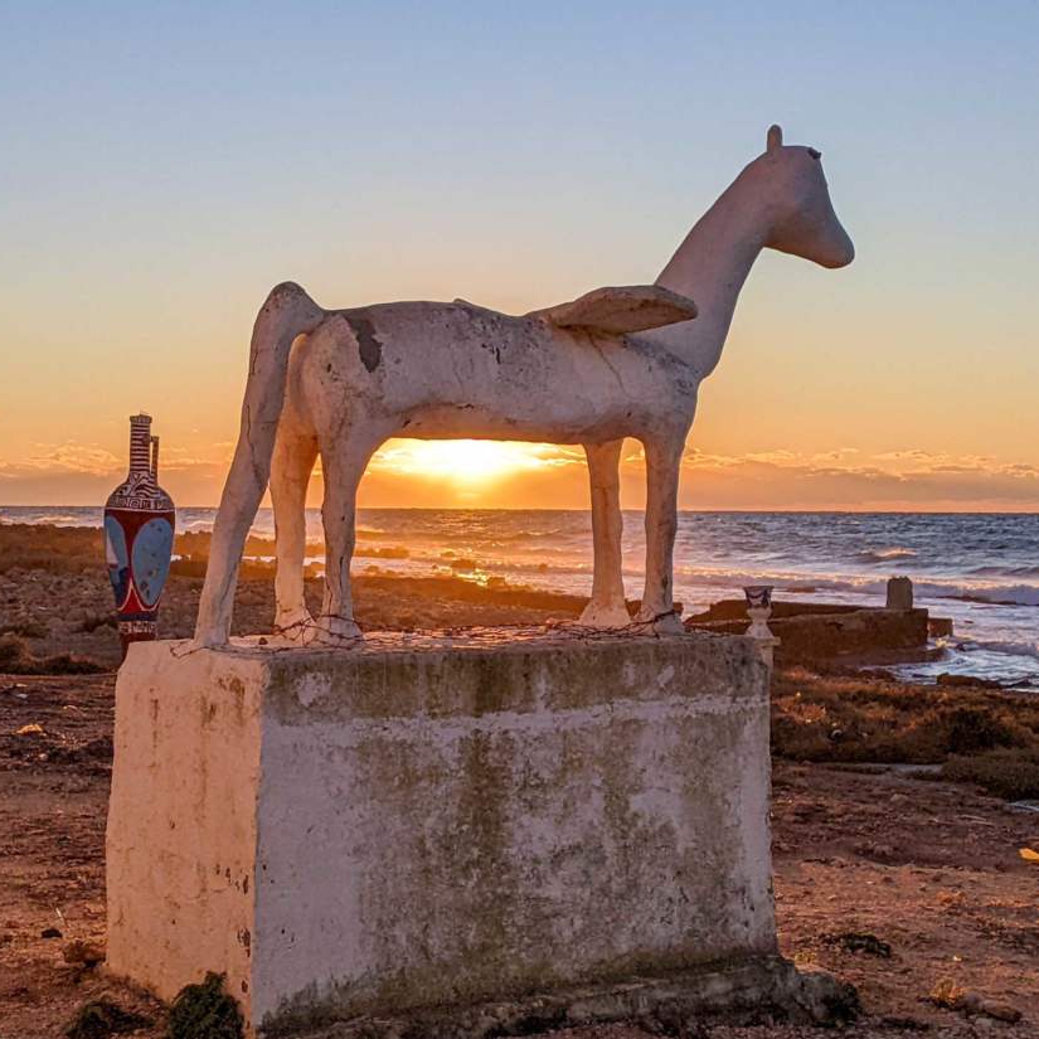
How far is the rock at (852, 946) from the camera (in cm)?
677.3
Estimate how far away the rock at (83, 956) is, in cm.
592.2
